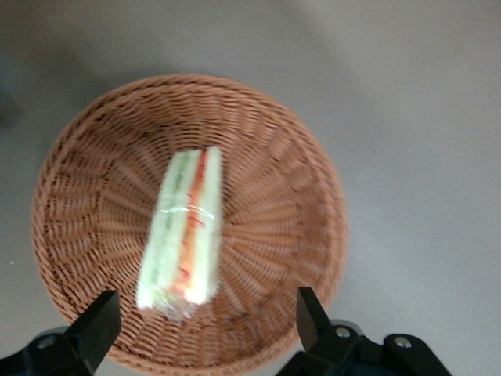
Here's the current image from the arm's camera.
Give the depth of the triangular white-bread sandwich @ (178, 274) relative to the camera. 0.217 meters
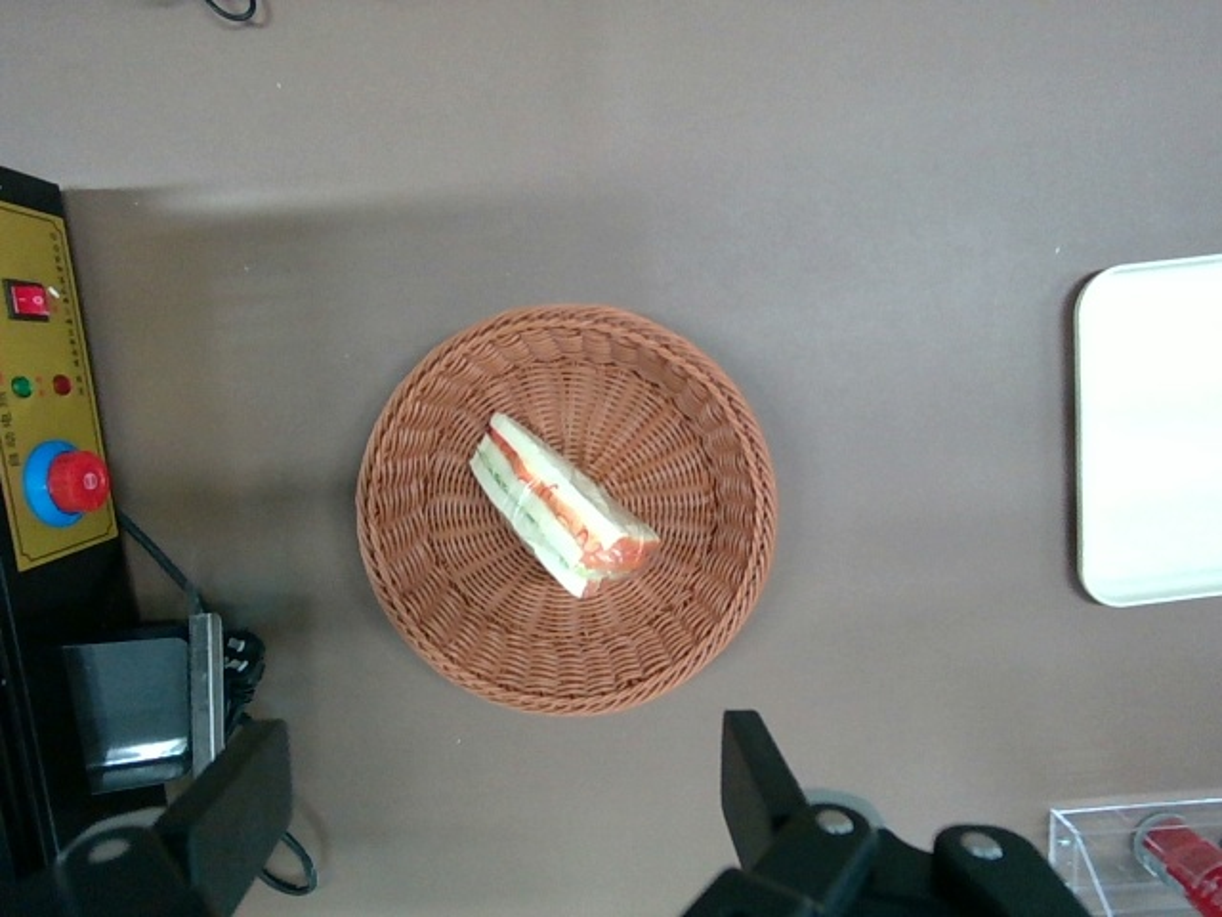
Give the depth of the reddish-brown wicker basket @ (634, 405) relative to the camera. 0.557 meters
